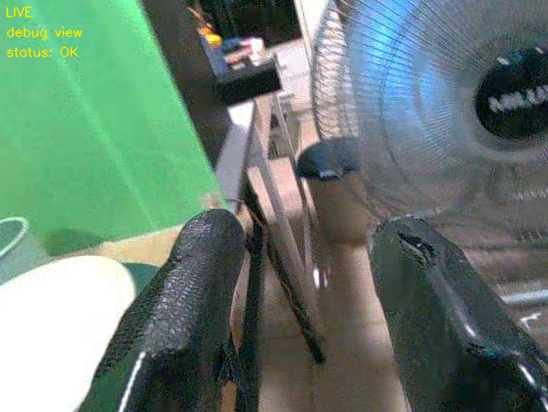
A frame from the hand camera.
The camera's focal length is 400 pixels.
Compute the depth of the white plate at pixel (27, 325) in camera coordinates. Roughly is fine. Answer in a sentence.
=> Seen from the camera, the white plate at pixel (27, 325) lies at a depth of 26 cm.
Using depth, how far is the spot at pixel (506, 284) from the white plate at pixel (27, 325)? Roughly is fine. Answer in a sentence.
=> The actual distance between the spot at pixel (506, 284) and the white plate at pixel (27, 325) is close to 56 cm.
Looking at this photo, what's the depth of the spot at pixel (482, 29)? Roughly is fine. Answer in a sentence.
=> From the viewpoint of this photo, the spot at pixel (482, 29) is 41 cm away.
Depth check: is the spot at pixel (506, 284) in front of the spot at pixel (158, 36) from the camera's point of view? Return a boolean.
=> false
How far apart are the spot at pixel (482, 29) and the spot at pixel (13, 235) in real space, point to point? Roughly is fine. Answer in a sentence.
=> The estimated distance from the spot at pixel (13, 235) to the spot at pixel (482, 29) is 50 cm.
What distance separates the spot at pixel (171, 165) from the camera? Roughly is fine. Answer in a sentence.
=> From where the picture was taken, the spot at pixel (171, 165) is about 40 cm away.
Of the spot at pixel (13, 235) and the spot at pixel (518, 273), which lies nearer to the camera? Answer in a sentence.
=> Comparing the spot at pixel (13, 235) with the spot at pixel (518, 273), the nearer to the camera is the spot at pixel (13, 235).
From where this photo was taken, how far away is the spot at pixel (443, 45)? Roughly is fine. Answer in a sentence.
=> In camera coordinates, the spot at pixel (443, 45) has a depth of 43 cm.
